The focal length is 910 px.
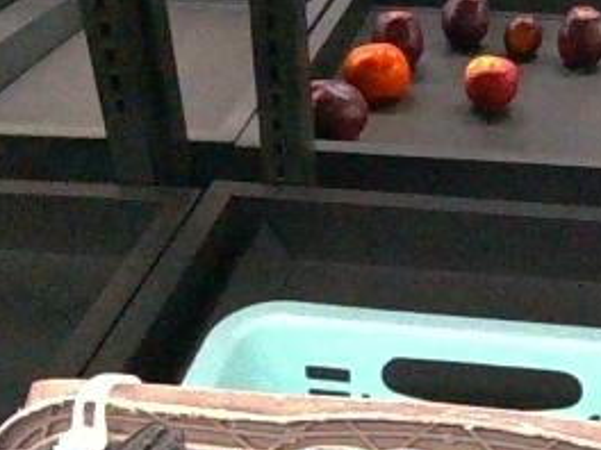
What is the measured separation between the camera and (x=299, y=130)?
0.85 m

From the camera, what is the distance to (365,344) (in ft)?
1.65

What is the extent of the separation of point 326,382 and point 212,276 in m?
0.31

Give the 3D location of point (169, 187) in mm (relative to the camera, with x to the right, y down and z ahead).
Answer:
(-125, -36, 935)

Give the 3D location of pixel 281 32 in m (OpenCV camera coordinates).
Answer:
(-0.014, -0.165, 0.804)

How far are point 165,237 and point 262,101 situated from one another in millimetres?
151

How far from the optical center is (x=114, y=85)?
2.873ft

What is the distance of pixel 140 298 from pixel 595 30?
90.4 centimetres

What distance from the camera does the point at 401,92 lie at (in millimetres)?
1234

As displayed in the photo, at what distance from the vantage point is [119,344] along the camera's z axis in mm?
687

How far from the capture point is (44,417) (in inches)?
12.80

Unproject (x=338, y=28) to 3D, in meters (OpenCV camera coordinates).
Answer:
(0.056, -0.277, 1.304)

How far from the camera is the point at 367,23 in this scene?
4.851 feet

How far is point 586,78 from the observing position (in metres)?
1.31

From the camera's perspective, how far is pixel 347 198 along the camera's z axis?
2.786 ft
